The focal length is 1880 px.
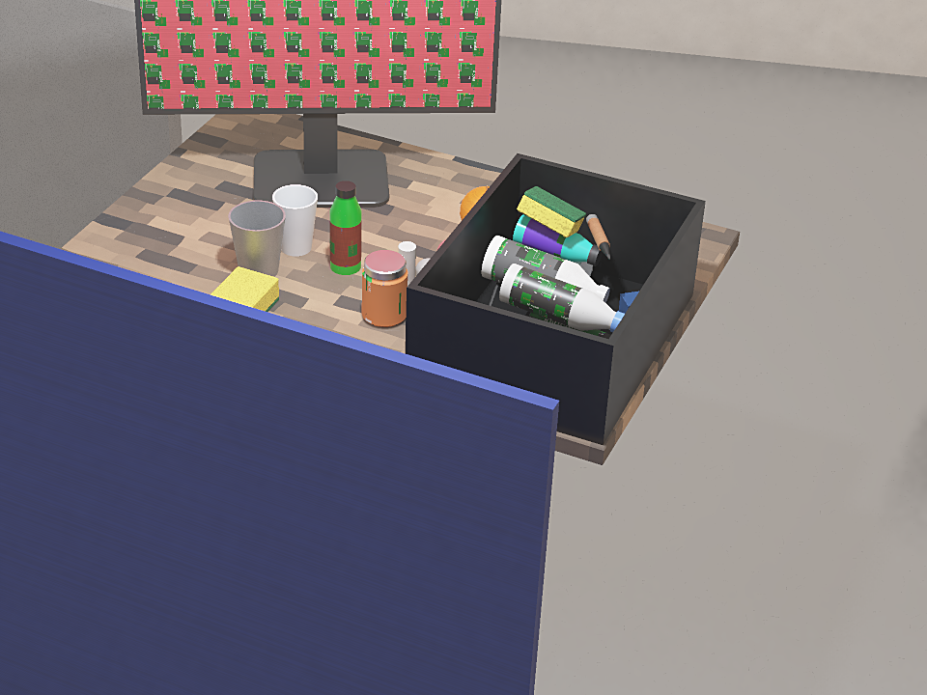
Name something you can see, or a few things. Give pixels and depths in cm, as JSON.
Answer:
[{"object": "cup", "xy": [297, 217], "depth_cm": 286.7}, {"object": "monitor", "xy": [318, 72], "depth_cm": 297.6}]

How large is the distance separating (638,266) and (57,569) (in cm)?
98.6

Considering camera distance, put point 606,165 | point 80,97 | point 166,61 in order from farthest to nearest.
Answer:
point 606,165, point 80,97, point 166,61

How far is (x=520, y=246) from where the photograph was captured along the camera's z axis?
8.979 ft

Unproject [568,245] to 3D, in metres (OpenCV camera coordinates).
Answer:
(0.154, -0.150, 2.771)

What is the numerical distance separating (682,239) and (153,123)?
1422 mm

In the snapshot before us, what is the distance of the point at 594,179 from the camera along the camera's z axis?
281.8 cm

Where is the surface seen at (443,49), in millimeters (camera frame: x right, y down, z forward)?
(-31, -470, 2969)

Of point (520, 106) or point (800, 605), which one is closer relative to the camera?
point (800, 605)

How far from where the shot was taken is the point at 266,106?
3.005 metres

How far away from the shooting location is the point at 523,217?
9.184 feet

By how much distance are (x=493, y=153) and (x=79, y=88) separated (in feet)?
3.988

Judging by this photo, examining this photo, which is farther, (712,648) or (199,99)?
(712,648)

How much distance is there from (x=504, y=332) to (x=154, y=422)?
0.487 meters

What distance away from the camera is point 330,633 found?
2.617 meters

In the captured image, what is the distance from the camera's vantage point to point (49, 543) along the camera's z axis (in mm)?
2774

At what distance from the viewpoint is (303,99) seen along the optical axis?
9.851 ft

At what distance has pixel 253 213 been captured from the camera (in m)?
2.864
